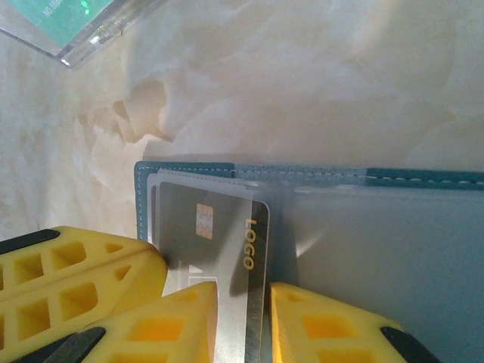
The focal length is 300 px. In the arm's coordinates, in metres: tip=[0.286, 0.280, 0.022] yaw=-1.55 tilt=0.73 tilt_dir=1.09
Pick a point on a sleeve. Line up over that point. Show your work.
Sleeve: at (215, 227)
Where the gripper would land: (245, 296)
Offset right in the picture ≈ -0.012 m
Offset up in the picture ≈ 0.020 m
Picture right, in the arm's axes = (cos(yaw), sin(yaw)) = (cos(-1.55), sin(-1.55)) = (0.021, -1.000)
Picture up, in the arm's axes = (-sin(yaw), cos(yaw)) = (1.000, 0.021)
Move = offset right × picture right + offset up × picture up = -0.012 × (0.021, -1.000) + 0.020 × (1.000, 0.021) = (0.020, 0.012) m
New position = tip + move = (0.286, 0.280) + (0.020, 0.012) = (0.306, 0.292) m
Length of the move = √(0.020² + 0.012²) = 0.023 m
Lined up to begin with (within 0.02 m)? 0.023 ≥ 0.02, so no
